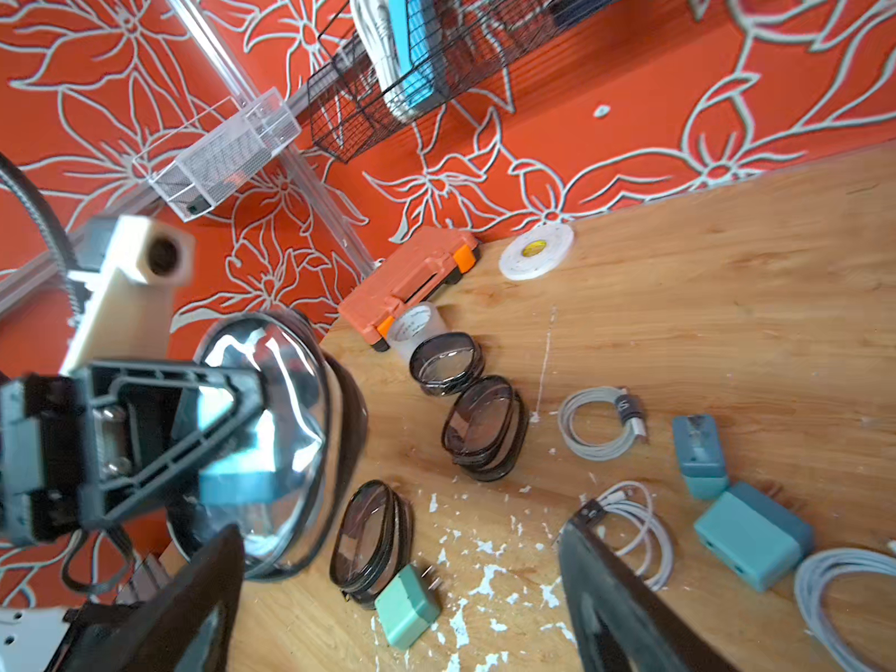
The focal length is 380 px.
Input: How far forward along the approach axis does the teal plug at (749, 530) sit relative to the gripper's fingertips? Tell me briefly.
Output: Estimated 96 mm.
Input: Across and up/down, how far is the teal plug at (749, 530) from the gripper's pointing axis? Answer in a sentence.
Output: The gripper should go 214 mm to the right and 122 mm down.
